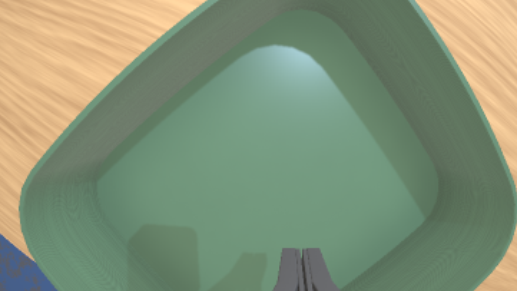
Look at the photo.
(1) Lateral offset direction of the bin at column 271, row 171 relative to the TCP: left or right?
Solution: Left.
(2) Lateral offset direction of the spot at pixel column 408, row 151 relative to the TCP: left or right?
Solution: Right.
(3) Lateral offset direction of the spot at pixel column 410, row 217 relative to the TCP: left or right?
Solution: Right.
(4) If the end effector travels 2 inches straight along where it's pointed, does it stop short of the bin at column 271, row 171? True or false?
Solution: True.
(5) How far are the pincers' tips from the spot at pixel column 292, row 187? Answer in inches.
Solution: 3.3 inches.
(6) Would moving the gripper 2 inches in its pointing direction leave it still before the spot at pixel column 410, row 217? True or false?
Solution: True.
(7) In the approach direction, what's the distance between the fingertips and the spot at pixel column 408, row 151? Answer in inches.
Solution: 3.7 inches.
